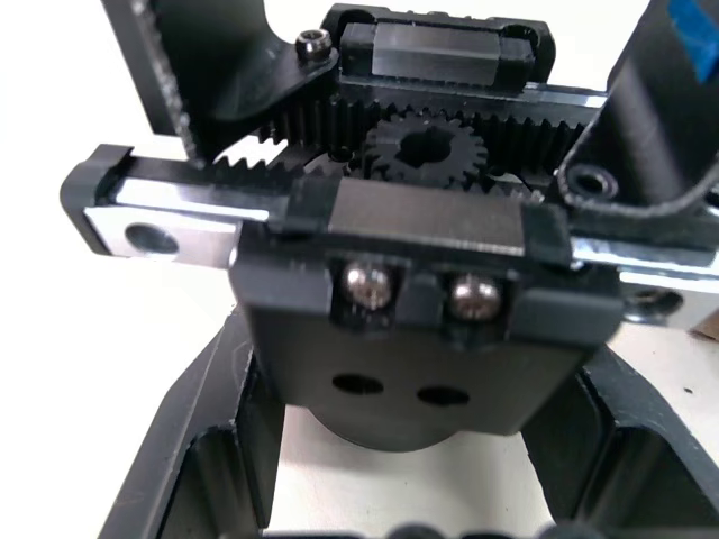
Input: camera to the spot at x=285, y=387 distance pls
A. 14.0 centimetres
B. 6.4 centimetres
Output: B
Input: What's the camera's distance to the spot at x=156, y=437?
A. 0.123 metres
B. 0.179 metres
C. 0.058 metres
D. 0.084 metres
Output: C
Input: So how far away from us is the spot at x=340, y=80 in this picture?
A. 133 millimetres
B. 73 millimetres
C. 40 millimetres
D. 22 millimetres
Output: B
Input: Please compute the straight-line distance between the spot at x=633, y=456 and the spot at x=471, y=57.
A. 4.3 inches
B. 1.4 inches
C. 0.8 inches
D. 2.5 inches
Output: D
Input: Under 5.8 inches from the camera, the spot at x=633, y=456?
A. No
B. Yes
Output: B
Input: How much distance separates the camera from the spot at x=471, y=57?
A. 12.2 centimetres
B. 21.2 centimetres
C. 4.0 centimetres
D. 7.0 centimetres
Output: D
